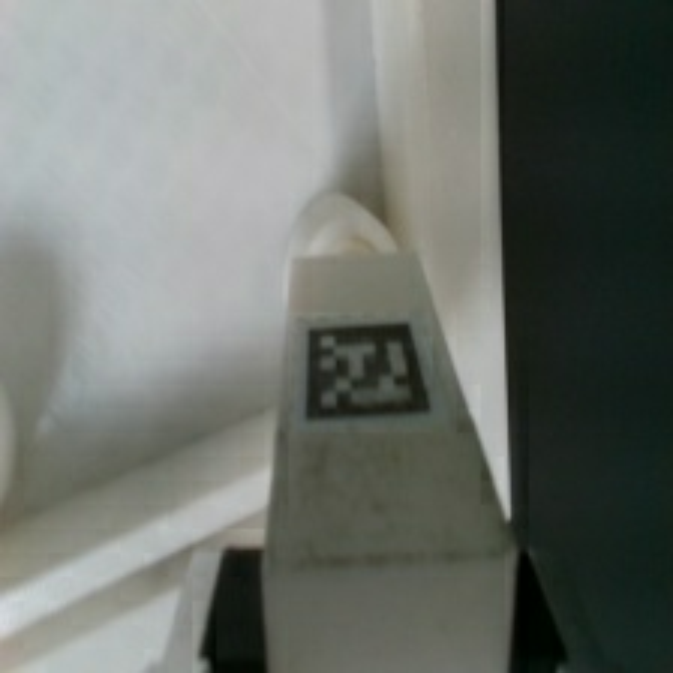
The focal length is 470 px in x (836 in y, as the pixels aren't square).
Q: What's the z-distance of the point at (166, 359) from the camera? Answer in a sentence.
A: I'd estimate 15 centimetres.
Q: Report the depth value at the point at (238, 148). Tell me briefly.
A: Close to 14 centimetres.
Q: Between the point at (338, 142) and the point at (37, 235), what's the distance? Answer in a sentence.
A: That's roughly 9 centimetres.
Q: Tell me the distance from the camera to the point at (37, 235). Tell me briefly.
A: 14 centimetres or so.
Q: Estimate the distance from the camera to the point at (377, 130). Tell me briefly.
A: Estimated at 15 centimetres.
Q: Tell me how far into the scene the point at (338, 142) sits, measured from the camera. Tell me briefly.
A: Roughly 15 centimetres from the viewpoint.
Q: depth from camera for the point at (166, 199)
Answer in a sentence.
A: I'd estimate 14 centimetres.
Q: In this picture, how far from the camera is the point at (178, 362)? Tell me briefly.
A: Looks like 15 centimetres.
